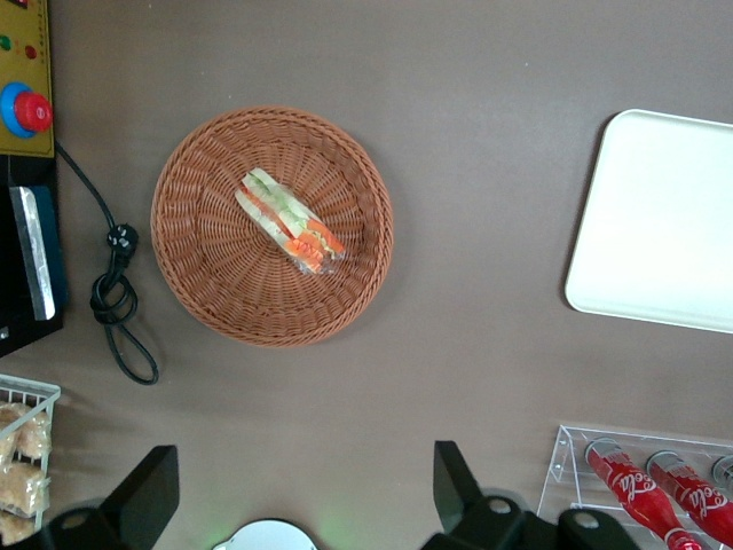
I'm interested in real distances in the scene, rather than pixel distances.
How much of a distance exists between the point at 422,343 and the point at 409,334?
2.2cm

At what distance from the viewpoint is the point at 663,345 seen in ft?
2.041

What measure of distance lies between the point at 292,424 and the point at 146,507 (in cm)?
54.6

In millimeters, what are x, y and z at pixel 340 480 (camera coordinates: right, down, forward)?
(-43, 298, 661)

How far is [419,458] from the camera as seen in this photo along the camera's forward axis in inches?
25.76

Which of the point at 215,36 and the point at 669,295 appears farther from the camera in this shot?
the point at 669,295

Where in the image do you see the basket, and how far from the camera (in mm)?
(195, 275), 565 mm

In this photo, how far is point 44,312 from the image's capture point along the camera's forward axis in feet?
1.760

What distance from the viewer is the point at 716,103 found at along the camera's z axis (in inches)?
22.07

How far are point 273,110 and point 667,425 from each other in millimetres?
694

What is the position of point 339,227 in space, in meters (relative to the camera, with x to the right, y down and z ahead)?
(-0.039, -0.069, 0.576)

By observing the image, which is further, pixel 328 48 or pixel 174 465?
pixel 328 48

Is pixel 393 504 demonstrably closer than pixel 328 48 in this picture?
No

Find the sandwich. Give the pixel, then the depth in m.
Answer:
(291,222), 0.516 m

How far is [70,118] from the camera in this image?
1.836ft

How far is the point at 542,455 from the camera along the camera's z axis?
0.653 m

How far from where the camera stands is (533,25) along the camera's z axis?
1.783 feet

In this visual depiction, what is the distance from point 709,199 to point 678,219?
0.045 metres

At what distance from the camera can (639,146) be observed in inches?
22.41
